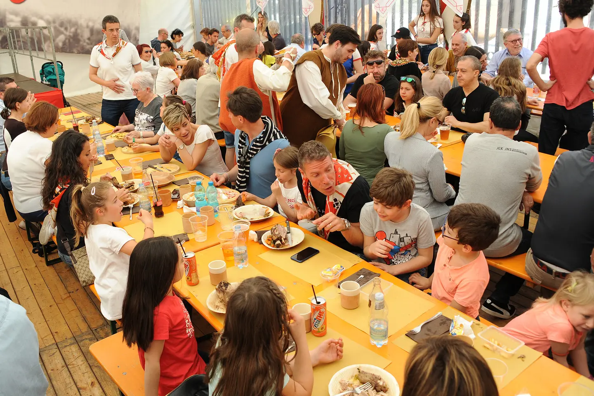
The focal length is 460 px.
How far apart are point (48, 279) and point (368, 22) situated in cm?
873

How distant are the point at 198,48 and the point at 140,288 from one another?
277 inches

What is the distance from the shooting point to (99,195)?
275 cm

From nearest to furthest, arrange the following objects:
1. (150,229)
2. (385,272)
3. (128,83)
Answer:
(385,272)
(150,229)
(128,83)

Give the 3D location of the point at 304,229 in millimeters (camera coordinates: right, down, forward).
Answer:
(49, 215, 3098)

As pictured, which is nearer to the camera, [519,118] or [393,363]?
[393,363]

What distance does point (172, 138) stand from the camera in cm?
453

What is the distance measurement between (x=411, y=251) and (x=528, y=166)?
106cm

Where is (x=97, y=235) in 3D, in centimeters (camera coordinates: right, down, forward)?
(-118, 22, 273)

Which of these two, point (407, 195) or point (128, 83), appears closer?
point (407, 195)

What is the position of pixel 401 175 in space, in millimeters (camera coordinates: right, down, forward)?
(593, -130, 2619)

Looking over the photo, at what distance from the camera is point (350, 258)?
270cm

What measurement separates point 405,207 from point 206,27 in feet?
42.5

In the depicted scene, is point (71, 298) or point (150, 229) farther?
point (71, 298)

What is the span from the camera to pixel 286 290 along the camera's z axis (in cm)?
241

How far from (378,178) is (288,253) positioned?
2.35ft

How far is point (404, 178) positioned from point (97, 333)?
2683mm

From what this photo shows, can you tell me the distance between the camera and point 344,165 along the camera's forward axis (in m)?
3.14

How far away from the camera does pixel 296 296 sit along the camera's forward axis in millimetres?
2359

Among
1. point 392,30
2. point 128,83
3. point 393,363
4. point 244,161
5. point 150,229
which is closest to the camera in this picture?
point 393,363

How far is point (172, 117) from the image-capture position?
4.17 m

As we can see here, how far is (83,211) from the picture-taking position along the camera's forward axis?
2.74 m

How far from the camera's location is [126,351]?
8.04 ft
